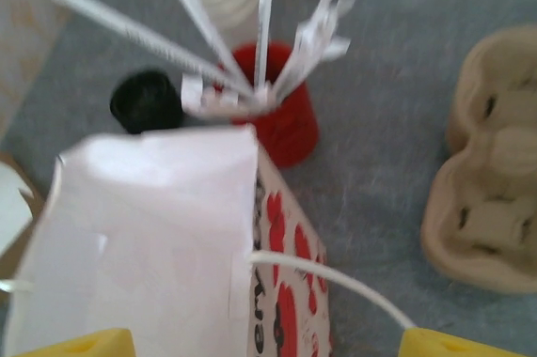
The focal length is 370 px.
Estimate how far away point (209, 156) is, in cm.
18.5
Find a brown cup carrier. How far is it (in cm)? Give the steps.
Location: (502, 209)
Opposite edges: (491, 35), (491, 289)
Size in the image = 289 - 35 = 254 px
Real size: about 21.6 cm
Depth = focal length * real size / size in the image = 370 * 21.6 / 254 = 31.5 cm
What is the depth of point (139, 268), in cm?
18.5
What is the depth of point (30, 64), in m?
0.731
